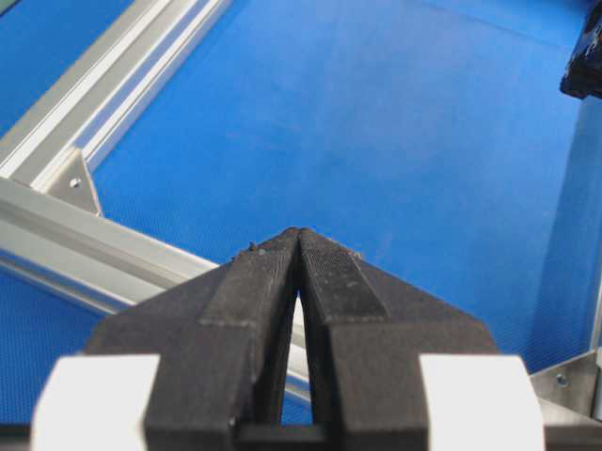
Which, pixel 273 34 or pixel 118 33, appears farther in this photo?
pixel 273 34

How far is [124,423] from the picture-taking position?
0.061 metres

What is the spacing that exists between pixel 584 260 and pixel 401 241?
8.6 cm

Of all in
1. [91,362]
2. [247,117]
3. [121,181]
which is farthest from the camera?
[247,117]

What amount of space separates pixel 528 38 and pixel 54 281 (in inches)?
11.99

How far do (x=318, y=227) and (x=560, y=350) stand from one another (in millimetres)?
117

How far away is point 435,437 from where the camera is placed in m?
0.060

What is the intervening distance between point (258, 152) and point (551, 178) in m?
0.150

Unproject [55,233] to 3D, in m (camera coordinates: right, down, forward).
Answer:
(-0.096, 0.005, 0.243)

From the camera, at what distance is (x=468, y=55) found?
35.4 centimetres

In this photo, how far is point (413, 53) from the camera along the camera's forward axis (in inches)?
13.91

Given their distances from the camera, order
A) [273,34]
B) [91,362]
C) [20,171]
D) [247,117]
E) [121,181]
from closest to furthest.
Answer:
[91,362]
[20,171]
[121,181]
[247,117]
[273,34]

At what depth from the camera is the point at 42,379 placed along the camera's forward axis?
0.764 ft

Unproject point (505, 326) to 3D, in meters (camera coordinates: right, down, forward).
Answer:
(0.093, 0.045, 0.257)

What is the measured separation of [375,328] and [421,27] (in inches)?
12.90

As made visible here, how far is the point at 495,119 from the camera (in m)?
0.326

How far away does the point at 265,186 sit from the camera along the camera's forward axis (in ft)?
0.960

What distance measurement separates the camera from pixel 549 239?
0.284 meters

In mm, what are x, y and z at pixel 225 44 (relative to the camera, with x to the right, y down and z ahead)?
(-38, -103, 349)

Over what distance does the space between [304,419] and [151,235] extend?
10.8cm

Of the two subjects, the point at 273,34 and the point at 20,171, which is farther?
the point at 273,34

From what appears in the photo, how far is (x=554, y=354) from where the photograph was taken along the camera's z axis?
0.251 meters

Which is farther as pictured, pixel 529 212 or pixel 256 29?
pixel 256 29
